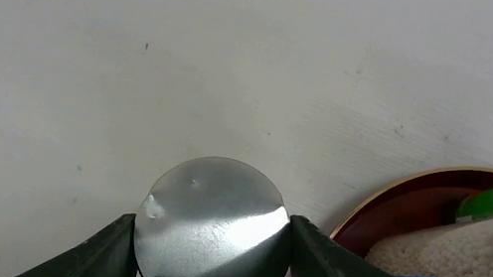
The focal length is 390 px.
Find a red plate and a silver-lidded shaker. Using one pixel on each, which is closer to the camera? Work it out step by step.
Red plate: pixel (384, 211), depth ≈ 29.8 cm
Silver-lidded shaker: pixel (213, 237), depth ≈ 13.3 cm
Compare the depths: 13.3 < 29.8
Closer: silver-lidded shaker
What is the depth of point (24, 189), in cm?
27.6
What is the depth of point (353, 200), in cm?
30.3
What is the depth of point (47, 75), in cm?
29.7
